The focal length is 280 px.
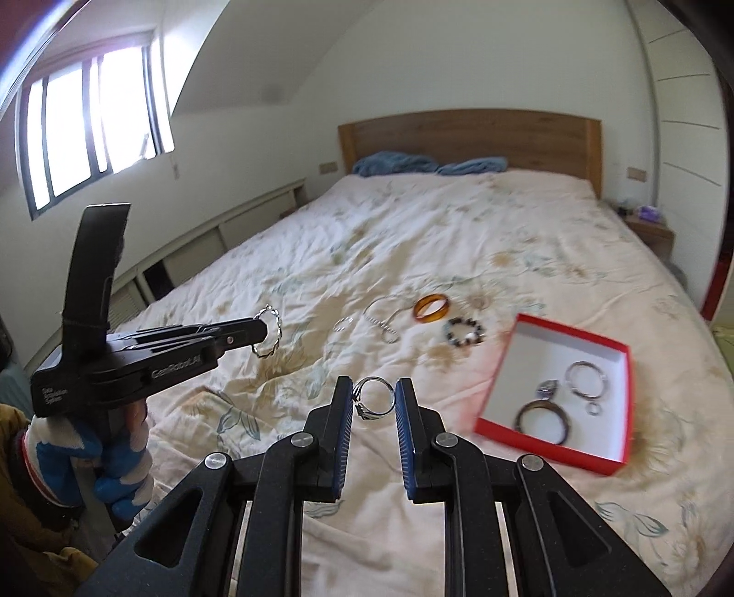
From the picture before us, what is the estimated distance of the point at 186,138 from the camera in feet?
3.80

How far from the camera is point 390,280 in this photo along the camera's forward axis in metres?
0.63

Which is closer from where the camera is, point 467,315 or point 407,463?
point 407,463

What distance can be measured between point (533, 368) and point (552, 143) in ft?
5.62

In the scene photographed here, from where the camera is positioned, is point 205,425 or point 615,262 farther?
point 615,262

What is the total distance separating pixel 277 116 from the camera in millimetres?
1757

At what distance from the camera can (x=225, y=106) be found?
132.0cm

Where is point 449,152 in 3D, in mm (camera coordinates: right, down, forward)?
(498, -1057, 1600)

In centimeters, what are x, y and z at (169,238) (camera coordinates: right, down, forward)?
(-115.5, -42.3, 125.2)

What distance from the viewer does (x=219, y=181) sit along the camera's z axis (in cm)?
147.4

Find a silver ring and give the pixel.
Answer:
(376,397)

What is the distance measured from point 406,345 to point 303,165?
2.23 m

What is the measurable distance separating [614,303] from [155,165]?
1.95m

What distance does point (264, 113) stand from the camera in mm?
1642

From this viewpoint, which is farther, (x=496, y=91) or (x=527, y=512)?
(x=496, y=91)

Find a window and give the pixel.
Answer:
[92,119]

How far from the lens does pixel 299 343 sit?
486mm

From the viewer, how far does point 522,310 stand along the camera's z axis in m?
0.46

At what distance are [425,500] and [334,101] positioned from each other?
235.5 centimetres
